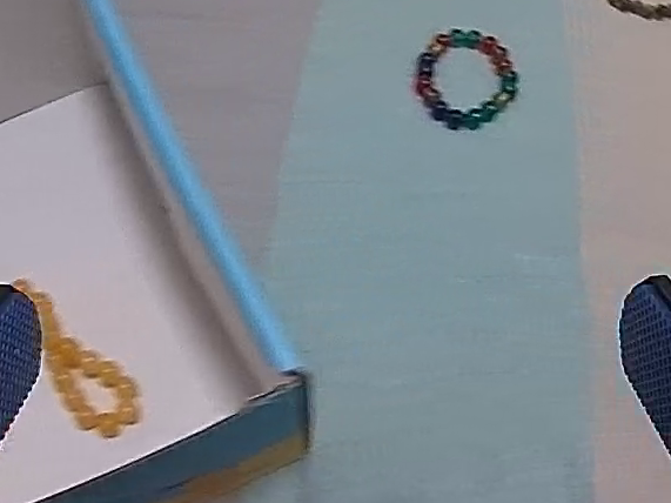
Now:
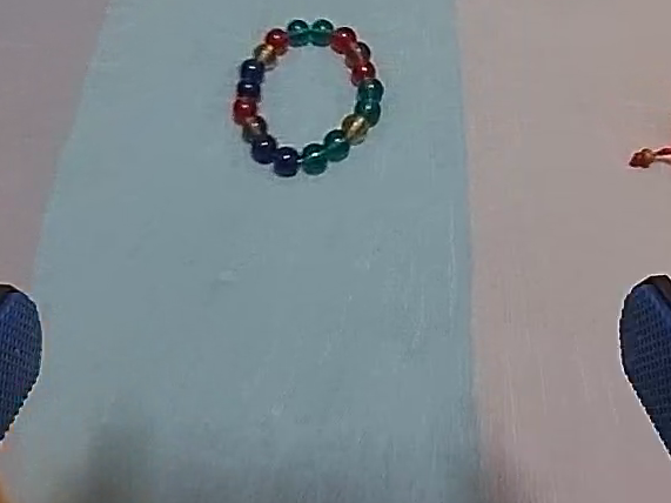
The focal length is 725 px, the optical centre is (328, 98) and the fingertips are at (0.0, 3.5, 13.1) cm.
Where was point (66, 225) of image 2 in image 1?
[301, 153]
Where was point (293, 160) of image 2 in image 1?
[460, 119]
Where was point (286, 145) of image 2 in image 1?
[455, 108]
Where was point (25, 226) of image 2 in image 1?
[271, 152]
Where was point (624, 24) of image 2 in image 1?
out of view
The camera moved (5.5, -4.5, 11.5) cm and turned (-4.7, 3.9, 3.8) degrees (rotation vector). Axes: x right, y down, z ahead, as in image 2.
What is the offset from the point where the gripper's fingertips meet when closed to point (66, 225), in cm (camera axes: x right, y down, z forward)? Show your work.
Same point in image 1: (301, 153)
Lens distortion: too large to triangulate
Depth by eye ≈ 24.2 cm
Right of the camera ≈ -9.3 cm
Down from the camera ≈ 4.5 cm
Offset = (right, down, depth) - fingertips = (-9.3, 4.5, 24.2) - (0.0, 3.5, 13.1) = (-9.3, 1.0, 11.1) cm
If I closed now, would that point be between the fingertips? no
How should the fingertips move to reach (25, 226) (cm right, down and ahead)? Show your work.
Same point in image 1: (271, 152)
Lens distortion: too large to triangulate
Depth by eye ≈ 24.1 cm
Right of the camera ≈ -10.9 cm
Down from the camera ≈ 4.6 cm
Offset = (right, down, depth) - fingertips = (-10.9, 4.6, 24.1) - (0.0, 3.5, 13.1) = (-10.9, 1.1, 11.0) cm
If I closed now, would that point be between the fingertips? no
